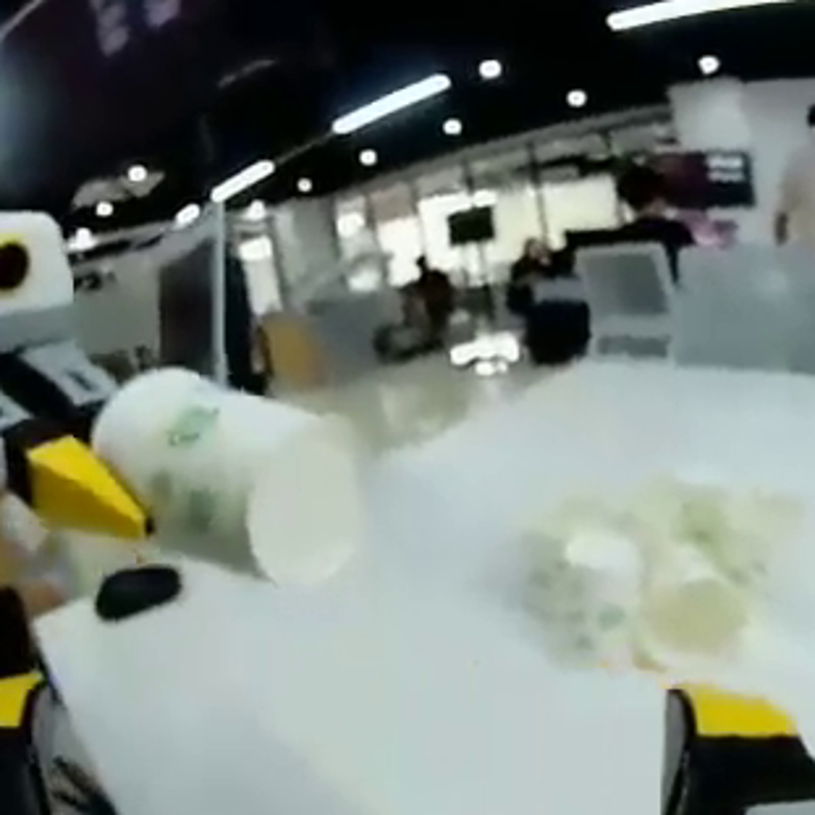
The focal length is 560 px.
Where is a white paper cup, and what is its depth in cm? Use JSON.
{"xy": [247, 478], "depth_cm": 14.9}
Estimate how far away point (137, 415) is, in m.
0.182
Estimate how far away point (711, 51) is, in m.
3.061
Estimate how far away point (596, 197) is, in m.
4.836
